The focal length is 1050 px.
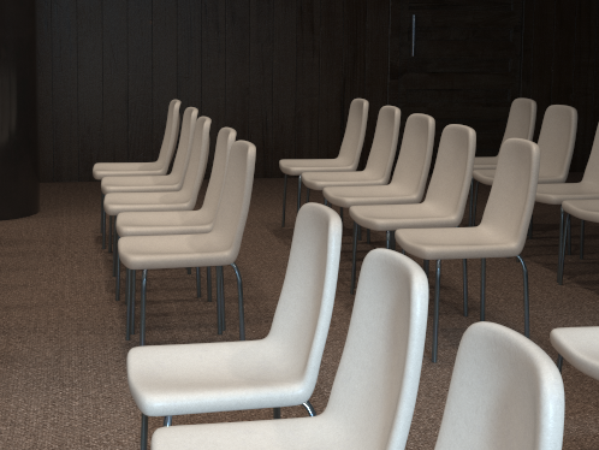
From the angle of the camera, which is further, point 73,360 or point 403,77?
point 403,77

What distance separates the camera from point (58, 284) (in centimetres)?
560

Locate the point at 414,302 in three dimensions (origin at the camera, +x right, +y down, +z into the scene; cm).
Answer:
(23, 15, 212)

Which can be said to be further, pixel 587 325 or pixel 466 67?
pixel 466 67

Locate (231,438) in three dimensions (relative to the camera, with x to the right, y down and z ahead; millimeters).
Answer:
(-154, 478, 2407)

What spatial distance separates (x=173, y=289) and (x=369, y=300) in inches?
127

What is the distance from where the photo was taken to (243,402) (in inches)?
106

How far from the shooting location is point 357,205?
5.59 m

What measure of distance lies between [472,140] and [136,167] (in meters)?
2.52

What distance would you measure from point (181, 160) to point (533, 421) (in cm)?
477

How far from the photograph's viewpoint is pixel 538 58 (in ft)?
32.4

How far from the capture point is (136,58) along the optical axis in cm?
902

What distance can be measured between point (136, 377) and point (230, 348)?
333 millimetres

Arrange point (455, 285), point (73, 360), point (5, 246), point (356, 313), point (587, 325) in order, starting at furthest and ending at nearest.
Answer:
1. point (5, 246)
2. point (455, 285)
3. point (587, 325)
4. point (73, 360)
5. point (356, 313)

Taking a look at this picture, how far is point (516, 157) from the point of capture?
185 inches

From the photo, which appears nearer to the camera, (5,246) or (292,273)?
(292,273)

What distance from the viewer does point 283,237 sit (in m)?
6.91

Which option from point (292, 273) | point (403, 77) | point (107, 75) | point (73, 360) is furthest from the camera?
point (403, 77)

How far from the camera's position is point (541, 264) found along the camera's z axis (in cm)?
628

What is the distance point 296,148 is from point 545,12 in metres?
2.67

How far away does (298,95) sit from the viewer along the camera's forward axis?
370 inches

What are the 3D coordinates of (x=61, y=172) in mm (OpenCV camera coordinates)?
(-2056, -455, 9055)

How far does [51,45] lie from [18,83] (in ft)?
5.53
